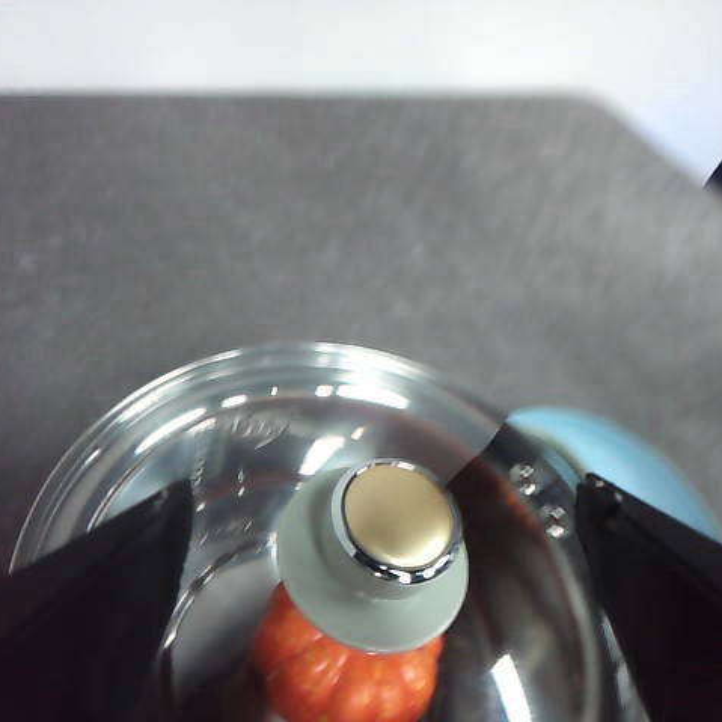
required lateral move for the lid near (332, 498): Left
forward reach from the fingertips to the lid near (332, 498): 8.1 cm
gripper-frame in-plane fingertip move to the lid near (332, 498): Left 1.8 cm / down 5.0 cm
